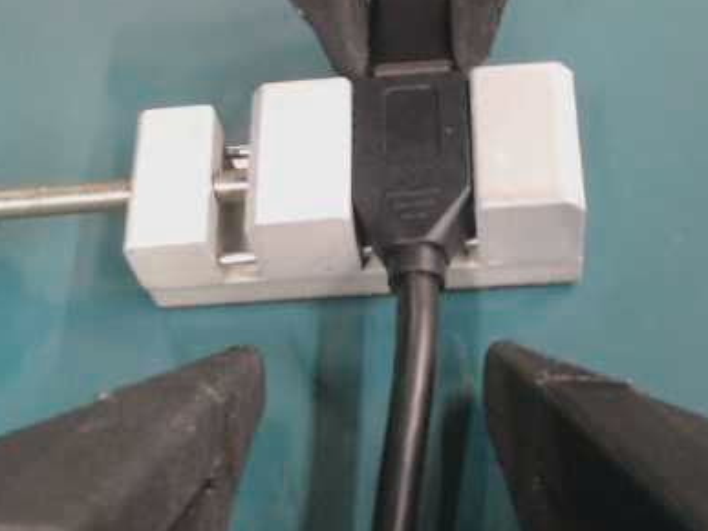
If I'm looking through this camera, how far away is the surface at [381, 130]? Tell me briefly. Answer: 15.3 cm or so.
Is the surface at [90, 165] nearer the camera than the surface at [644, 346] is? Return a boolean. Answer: False
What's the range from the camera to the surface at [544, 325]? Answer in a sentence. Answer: The surface at [544, 325] sits about 14.2 cm away.
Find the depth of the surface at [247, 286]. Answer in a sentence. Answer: It's roughly 14.0 cm from the lens.
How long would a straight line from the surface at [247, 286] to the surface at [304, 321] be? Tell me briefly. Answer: Roughly 0.9 cm in a straight line.
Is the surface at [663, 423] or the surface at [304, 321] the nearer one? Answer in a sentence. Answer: The nearer one is the surface at [663, 423].
